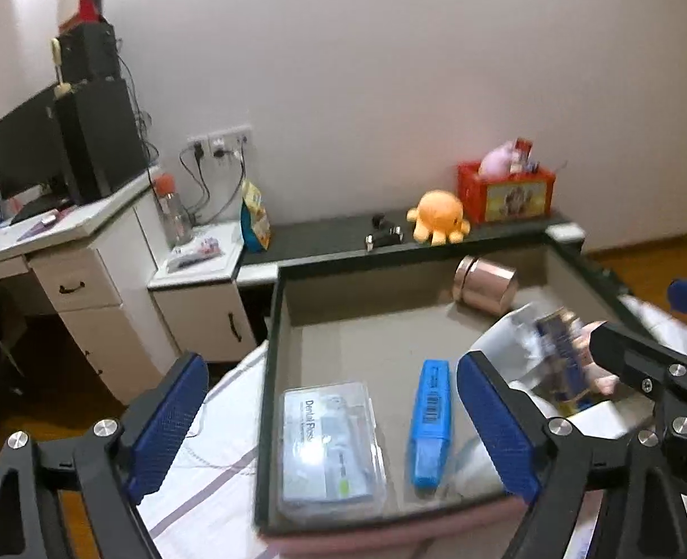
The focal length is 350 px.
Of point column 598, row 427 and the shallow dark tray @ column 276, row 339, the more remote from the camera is the shallow dark tray @ column 276, row 339.
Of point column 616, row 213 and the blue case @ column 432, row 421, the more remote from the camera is point column 616, row 213.
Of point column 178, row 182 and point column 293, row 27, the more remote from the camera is point column 178, row 182.
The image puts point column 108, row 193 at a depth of eighty-five centimetres.
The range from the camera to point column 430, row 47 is ninety-eight centimetres.
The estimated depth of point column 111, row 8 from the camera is seventy-six centimetres.
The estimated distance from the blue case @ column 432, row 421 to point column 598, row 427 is eleven centimetres.
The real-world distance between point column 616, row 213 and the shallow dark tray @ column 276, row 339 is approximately one hundred eighty-eight centimetres.
